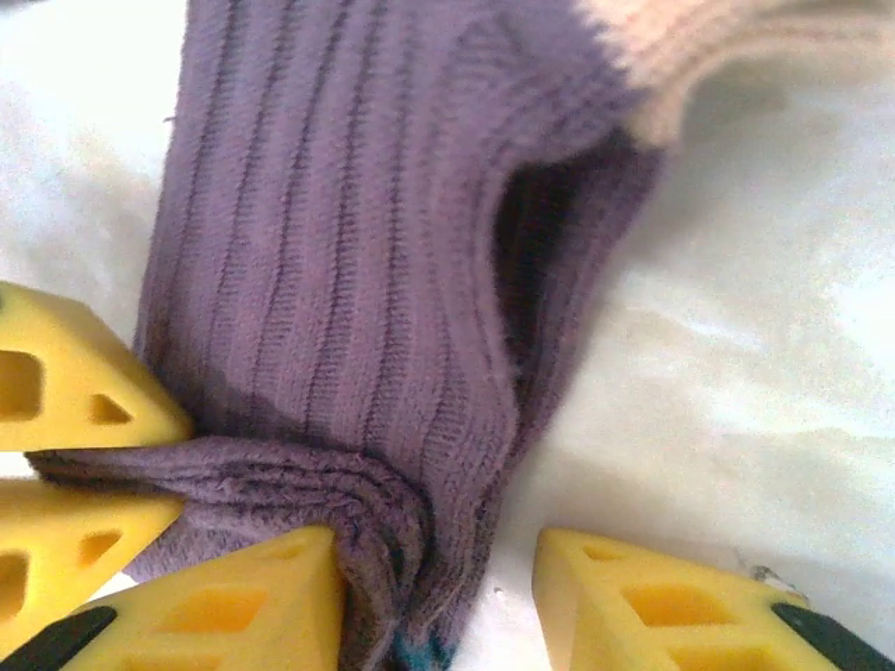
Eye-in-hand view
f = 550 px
From the fingertips, how far forward (along the gripper axis) is the sock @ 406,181? Report lengths in cm. Number only.
1.0

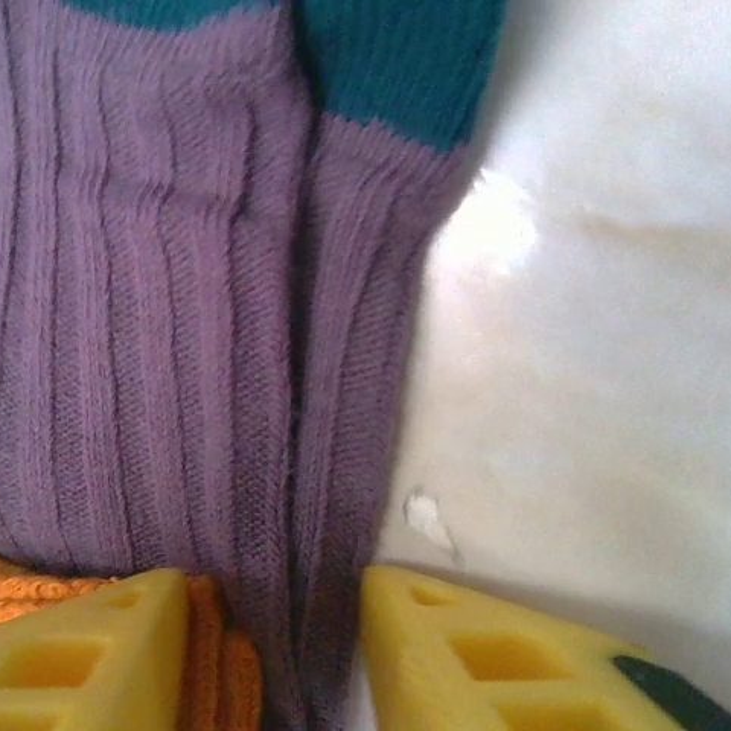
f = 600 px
From the fingertips, how far forward (along the gripper axis) is the sock @ 90,425? Report lengths in cm. Number only.
2.0

